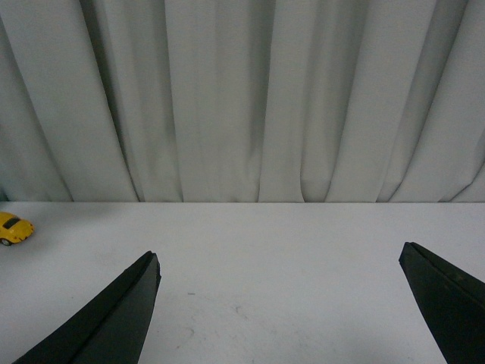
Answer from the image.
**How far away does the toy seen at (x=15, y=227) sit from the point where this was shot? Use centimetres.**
48.2 cm

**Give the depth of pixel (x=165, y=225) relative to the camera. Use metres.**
0.533 m

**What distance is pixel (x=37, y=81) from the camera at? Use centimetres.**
44.3 cm

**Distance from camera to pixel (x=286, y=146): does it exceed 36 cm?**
yep

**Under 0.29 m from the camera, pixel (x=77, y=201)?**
nope

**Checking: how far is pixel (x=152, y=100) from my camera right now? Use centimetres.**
46.6 cm

